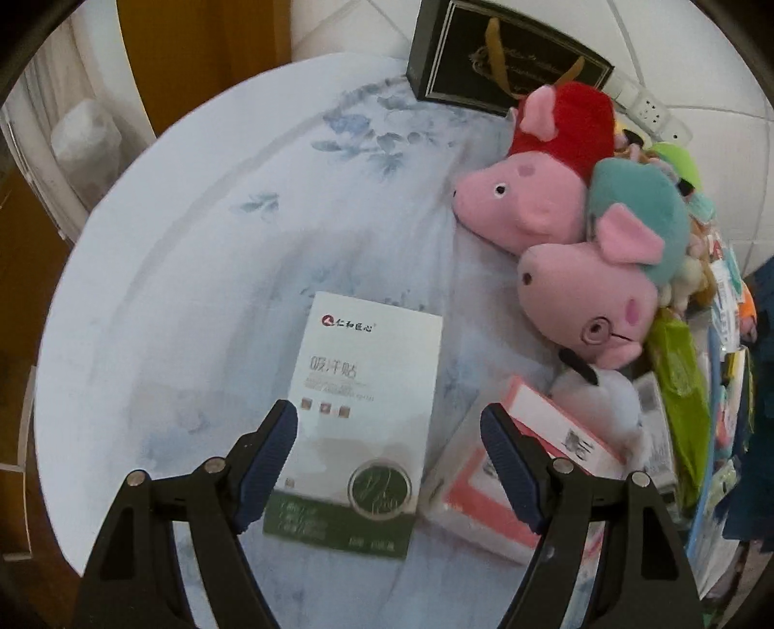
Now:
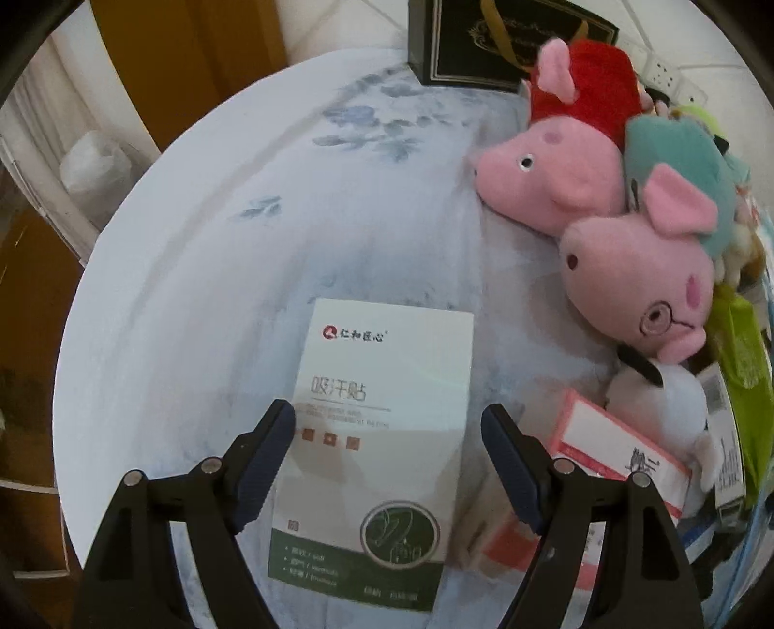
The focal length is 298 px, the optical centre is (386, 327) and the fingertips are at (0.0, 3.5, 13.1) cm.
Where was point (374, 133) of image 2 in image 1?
[368, 143]
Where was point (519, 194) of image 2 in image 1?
[489, 217]
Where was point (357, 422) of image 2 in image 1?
[349, 395]
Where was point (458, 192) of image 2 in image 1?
[437, 208]
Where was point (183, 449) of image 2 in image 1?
[178, 417]
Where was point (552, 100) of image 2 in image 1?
[532, 137]
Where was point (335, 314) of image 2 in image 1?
[332, 306]
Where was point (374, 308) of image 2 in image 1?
[364, 304]
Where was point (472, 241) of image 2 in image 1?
[444, 252]
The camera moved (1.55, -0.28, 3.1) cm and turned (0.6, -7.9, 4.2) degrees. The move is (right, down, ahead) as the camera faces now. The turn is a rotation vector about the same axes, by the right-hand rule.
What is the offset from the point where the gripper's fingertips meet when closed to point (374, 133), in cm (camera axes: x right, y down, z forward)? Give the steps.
In image 1: (368, 143)
Lens distortion: too large to triangulate
Depth by eye ≈ 24.4 cm
Right of the camera ≈ -1.2 cm
Down from the camera ≈ -18.8 cm
Offset = (right, down, depth) - fingertips = (-1.2, -18.8, 24.4) - (0.0, 3.5, 13.1) = (-1.2, -22.3, 11.3) cm
Between the fingers? no
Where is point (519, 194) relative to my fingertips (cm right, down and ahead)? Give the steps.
In image 1: (489, 217)
Lens distortion: too large to triangulate
Depth by eye ≈ 16.2 cm
Right of the camera ≈ 8.5 cm
Down from the camera ≈ -8.4 cm
Offset = (right, down, depth) - fingertips = (8.5, -8.4, 16.2) - (0.0, 3.5, 13.1) = (8.5, -11.9, 3.1) cm
Between the fingers? no
